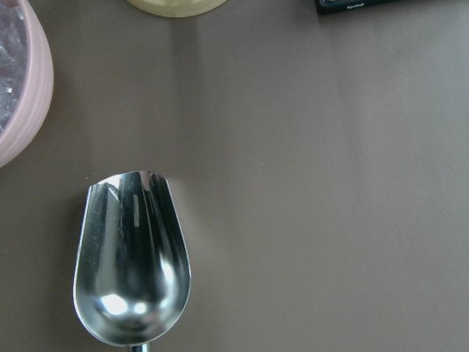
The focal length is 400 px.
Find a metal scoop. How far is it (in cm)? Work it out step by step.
Position in the image: (132, 256)
Edge pixels: (74, 273), (189, 289)
Apparent span = sqrt((189 - 74)^2 + (289 - 273)^2) = 116 px
Physical span: about 9.8 cm
Distance from the camera = focal length * physical span / apparent span = 400 * 9.8 / 116 = 33.8 cm
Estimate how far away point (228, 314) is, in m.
0.36
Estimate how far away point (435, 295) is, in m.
0.37
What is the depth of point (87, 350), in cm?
36.3
